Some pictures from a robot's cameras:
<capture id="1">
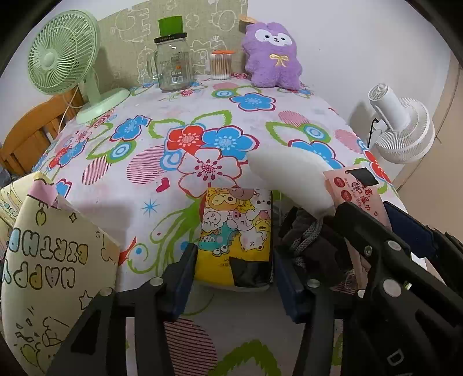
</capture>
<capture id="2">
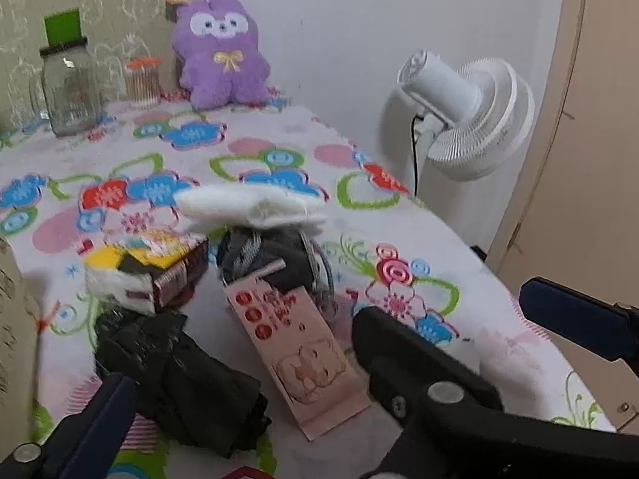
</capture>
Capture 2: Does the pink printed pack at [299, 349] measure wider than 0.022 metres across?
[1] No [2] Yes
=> 2
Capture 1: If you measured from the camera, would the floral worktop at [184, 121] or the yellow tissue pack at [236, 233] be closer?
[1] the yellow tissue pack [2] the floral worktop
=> 1
